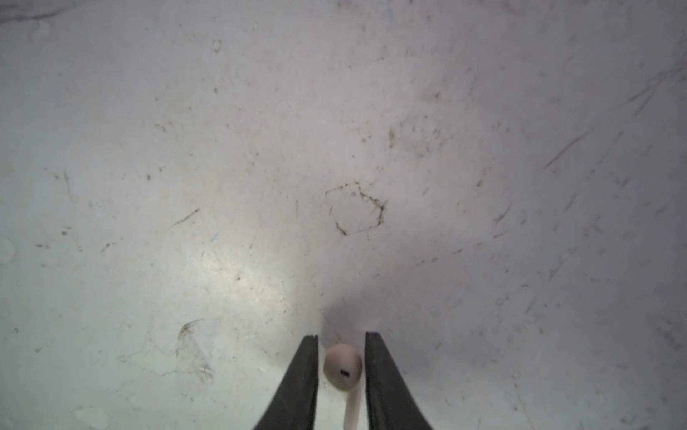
- sideways + vertical offset from gripper axis to the pale pinkish earbud located at (351,369)
- right: 0.004 m / down: 0.006 m
